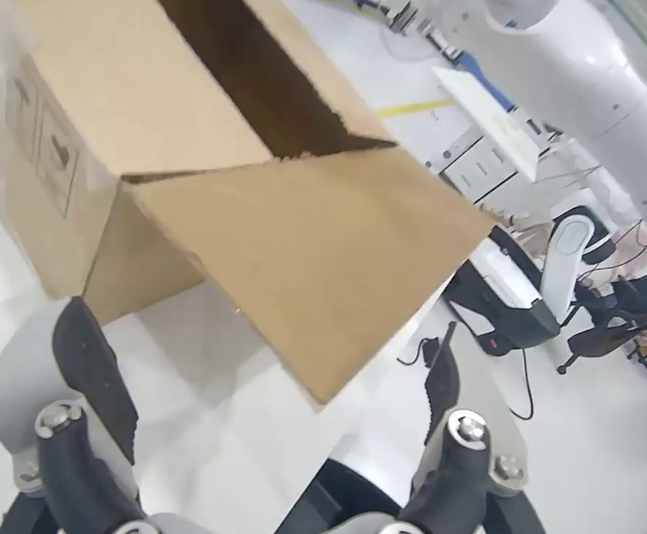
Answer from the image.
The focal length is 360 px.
I want to know how far pixel column 213, row 366 is from the cardboard box at column 141, row 82.

8.6 inches

I want to know how far pixel column 587, row 223 is from pixel column 131, row 292.

76.2 inches

I want to know how far pixel column 591, row 86 is from pixel column 120, row 253.

17.9 inches

I want to know how far pixel column 574, row 362 is from pixel column 85, row 30.

129.8 inches

What's the distance to pixel column 120, row 253 from the camera position?

7.5 inches

Find the depth of the cardboard box at column 141, row 82.

7.6 inches

